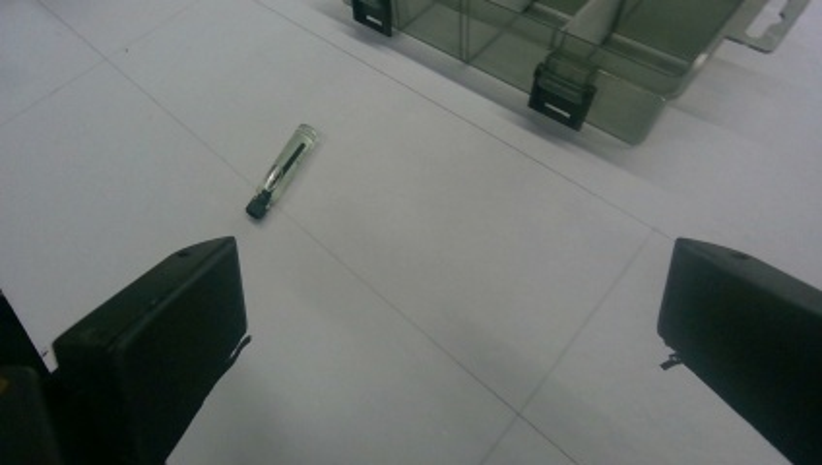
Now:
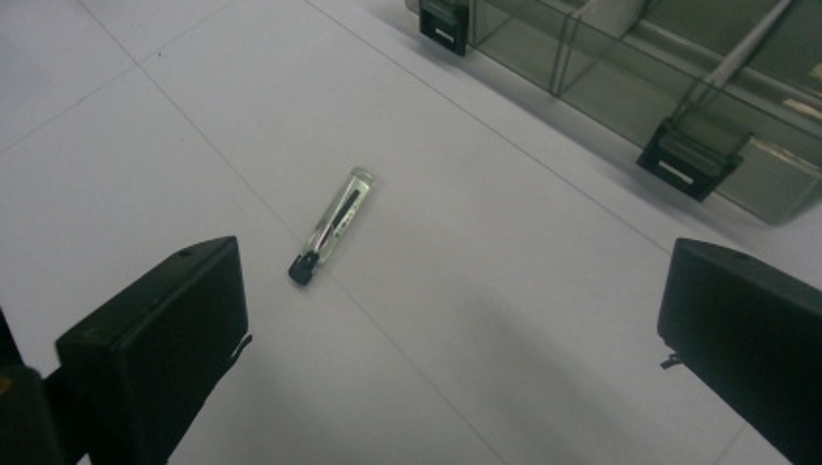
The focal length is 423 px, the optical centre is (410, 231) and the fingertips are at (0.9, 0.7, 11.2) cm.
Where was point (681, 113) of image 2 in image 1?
[548, 57]
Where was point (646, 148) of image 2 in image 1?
[532, 92]
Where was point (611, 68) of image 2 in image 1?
[510, 35]
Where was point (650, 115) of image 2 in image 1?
[531, 64]
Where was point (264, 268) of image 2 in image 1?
[225, 210]
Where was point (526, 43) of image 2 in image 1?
[440, 23]
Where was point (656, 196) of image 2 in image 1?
[545, 131]
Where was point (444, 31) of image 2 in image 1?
[373, 17]
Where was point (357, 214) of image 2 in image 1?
[304, 162]
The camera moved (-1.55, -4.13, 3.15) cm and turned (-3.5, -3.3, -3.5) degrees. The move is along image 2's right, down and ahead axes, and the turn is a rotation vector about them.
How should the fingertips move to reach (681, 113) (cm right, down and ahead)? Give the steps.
Match in image 1: (548, 57)
Lens distortion: small
Without the rotation = (548, 57) rotated by (3.5, 3.3, 3.5) degrees = (592, 32)
Parallax in x = 592 - 681 = -89 px
Pixels from centre = 592 - 410 = 182 px
Depth = (focal length * move right - pixels from centre * move ahead) / parallax = (423 * (-1.55) - 182 * 3.15) / (-89) = (-655.65 - 573.3) / (-89) = -1228.95 / (-89) = 13.8 cm
Right of the camera = (x - centre x) * depth / focal length = (681 - 410) * 13.8 / 423 = 8.8 cm
Down from the camera = (y - centre y) * depth / focal length = (113 - 231) * 13.8 / 423 = -3.8 cm
Offset = (right, down, depth) - fingertips = (8.8, -3.8, 13.8) - (0.9, 0.7, 11.2) = (7.9, -4.5, 2.6) cm
If I closed now, would that point be between the fingertips? no
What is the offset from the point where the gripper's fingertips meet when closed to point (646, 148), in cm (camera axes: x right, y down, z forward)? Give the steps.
Match in image 1: (532, 92)
Lens distortion: small
Without the rotation = (532, 92) rotated by (3.5, 3.3, 3.5) degrees = (571, 69)
Parallax in y = 69 - 148 = -79 px
Pixels from centre = 69 - 231 = -162 px
Depth = (focal length * move down - pixels from centre * move ahead) / parallax = (423 * (-4.13) - (-162) * 3.15) / (-79) = (-1746.99 - (-510.3)) / (-79) = -1236.69 / (-79) = 15.7 cm
Right of the camera = (x - centre x) * depth / focal length = (646 - 410) * 15.7 / 423 = 8.8 cm
Down from the camera = (y - centre y) * depth / focal length = (148 - 231) * 15.7 / 423 = -3.1 cm
Offset = (right, down, depth) - fingertips = (8.8, -3.1, 15.7) - (0.9, 0.7, 11.2) = (7.9, -3.8, 4.5) cm
If I closed now, would that point be between the fingertips? no
